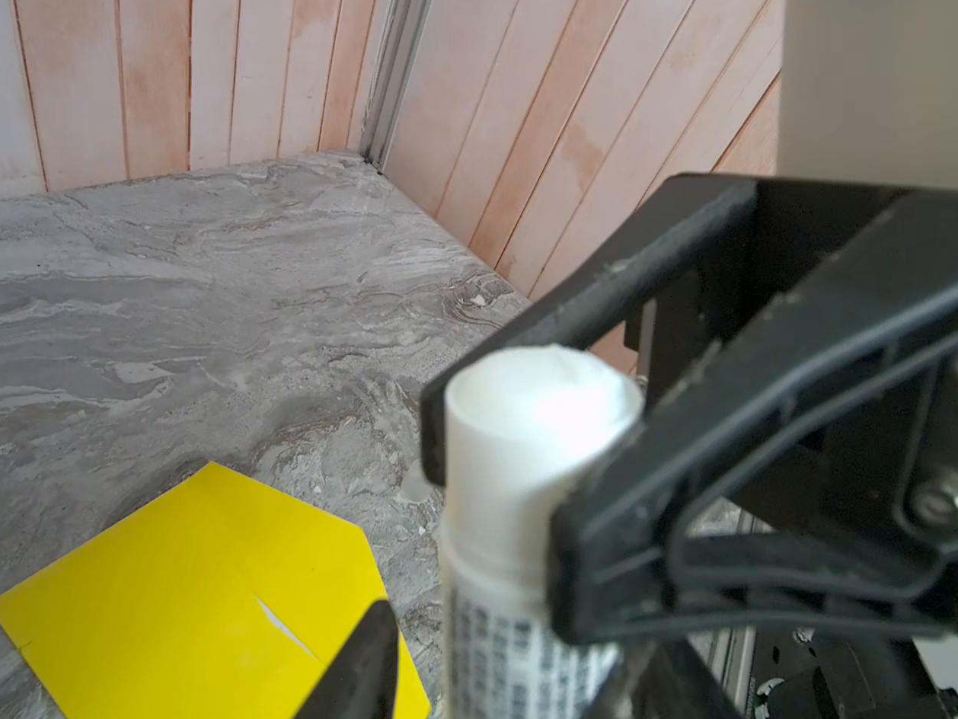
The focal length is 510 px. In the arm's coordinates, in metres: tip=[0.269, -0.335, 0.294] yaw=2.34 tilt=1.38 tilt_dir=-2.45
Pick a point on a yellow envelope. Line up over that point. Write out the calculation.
Yellow envelope: pixel (178, 632)
Spot straight below the gripper: (506, 624)
Gap right in the image ≈ -0.093 m
Gap up in the image ≈ 0.091 m
Image right, in the arm's axes = (cos(yaw), sin(yaw)) = (cos(2.34), sin(2.34)) = (-0.696, 0.718)
Image up, in the arm's axes = (-sin(yaw), cos(yaw)) = (-0.718, -0.696)
Move = gap right * image right + gap up * image up = -0.093 * (-0.696, 0.718) + 0.091 * (-0.718, -0.696) = (-0.001, -0.130) m
Goal = tip + move = (0.269, -0.335) + (-0.001, -0.130) = (0.268, -0.465) m
Distance to move = sqrt((-0.001)^2 + (-0.130)^2) = 0.130 m
Already lined up (within 0.02 m)? 0.130 >= 0.02, so no
